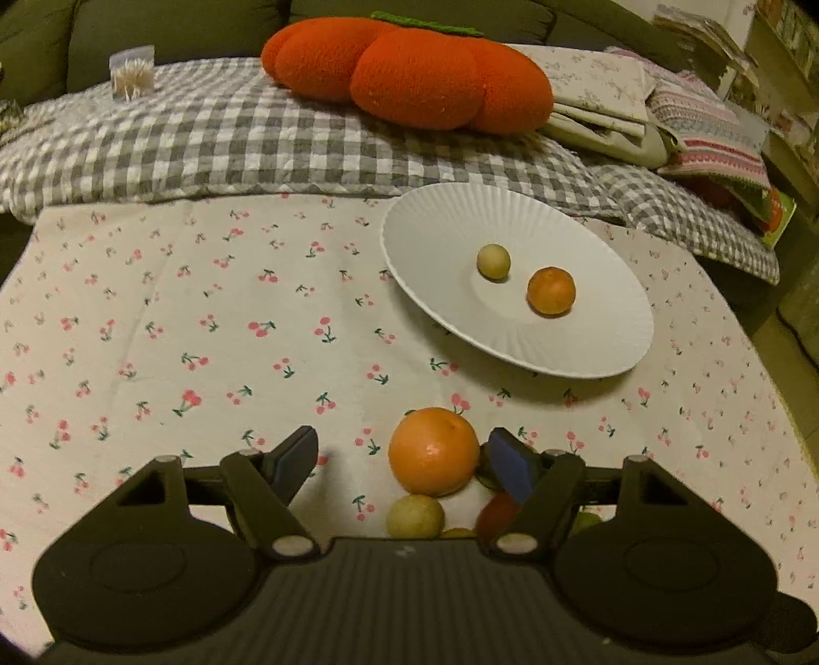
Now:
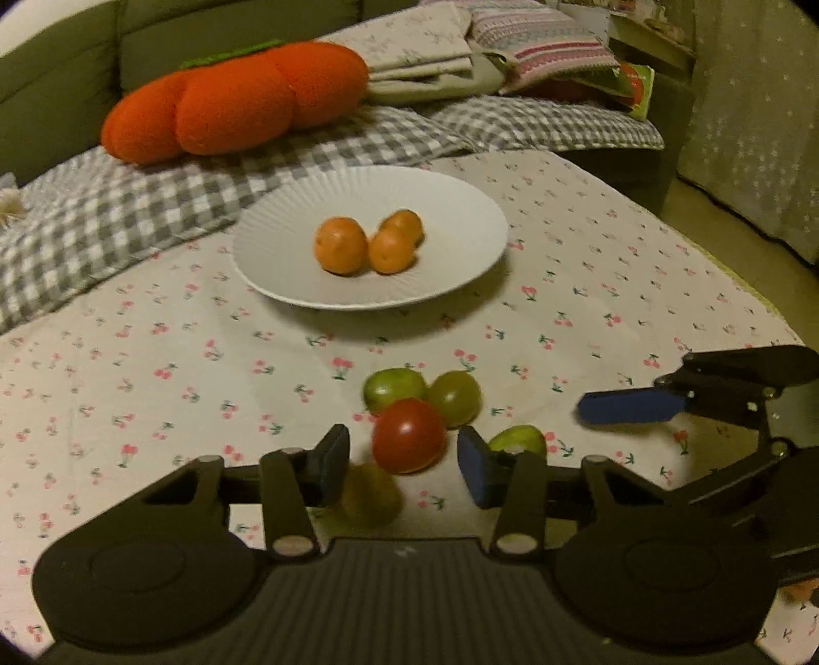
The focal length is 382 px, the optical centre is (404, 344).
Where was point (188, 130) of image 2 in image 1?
[365, 82]
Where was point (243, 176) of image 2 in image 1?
[404, 153]
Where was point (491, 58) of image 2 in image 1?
[662, 134]
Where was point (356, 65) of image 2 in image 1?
[546, 89]
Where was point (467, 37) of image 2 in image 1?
[646, 104]
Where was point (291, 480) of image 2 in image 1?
on the gripper
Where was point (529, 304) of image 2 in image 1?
[641, 409]
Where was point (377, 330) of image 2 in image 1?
[502, 380]
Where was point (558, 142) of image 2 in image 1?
[696, 244]
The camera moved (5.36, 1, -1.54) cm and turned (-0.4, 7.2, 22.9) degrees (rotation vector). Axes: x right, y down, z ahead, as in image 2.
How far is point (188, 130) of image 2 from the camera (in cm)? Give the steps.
In image 1: (365, 82)
Lens distortion: too large to triangulate
Estimated depth ≈ 28.7 cm
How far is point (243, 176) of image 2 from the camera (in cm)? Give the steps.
In image 1: (404, 153)
Lens distortion: too large to triangulate
Estimated depth ≈ 34.5 cm
